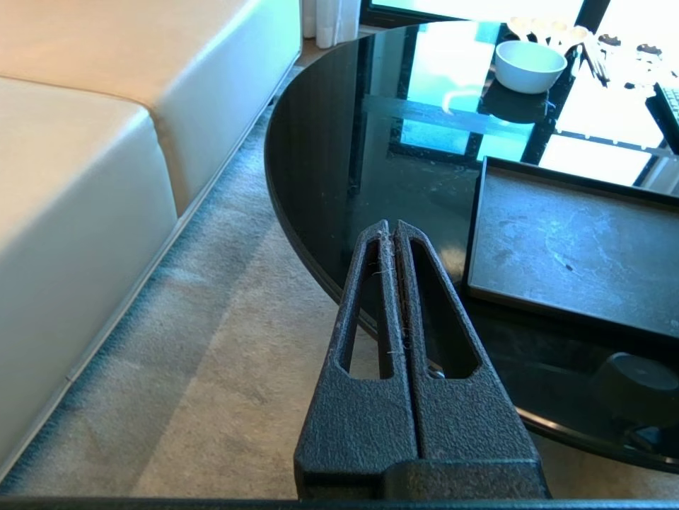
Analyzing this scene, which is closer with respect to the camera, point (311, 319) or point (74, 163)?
point (74, 163)

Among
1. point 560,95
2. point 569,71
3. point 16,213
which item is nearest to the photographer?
point 16,213

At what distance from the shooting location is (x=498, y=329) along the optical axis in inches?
17.87

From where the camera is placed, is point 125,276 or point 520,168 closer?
point 520,168

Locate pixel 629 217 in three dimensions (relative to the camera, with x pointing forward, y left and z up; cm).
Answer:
(57.3, -36.8, 4.7)

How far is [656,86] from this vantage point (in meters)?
0.82

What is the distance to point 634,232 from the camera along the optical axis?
55.5 centimetres

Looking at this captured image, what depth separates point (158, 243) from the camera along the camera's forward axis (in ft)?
2.99

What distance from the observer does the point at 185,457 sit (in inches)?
30.60

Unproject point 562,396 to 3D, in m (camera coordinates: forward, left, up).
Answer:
(0.407, -0.201, -0.128)

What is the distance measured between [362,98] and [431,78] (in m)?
0.15

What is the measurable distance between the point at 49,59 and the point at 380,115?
62.0 cm

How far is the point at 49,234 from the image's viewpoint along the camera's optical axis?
23.68 inches

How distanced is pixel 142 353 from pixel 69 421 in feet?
0.54

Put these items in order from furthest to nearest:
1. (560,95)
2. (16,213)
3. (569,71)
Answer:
(569,71), (560,95), (16,213)

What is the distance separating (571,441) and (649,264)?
25.6 centimetres

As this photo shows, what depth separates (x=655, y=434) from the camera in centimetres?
38.6

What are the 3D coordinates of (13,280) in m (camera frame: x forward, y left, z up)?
(0.560, 0.392, -0.030)

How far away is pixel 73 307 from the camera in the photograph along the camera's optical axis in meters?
0.69

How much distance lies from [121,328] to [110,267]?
251mm

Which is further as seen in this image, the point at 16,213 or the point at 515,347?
the point at 16,213

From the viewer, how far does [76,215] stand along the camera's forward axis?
0.65 meters

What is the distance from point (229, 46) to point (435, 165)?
60.2cm
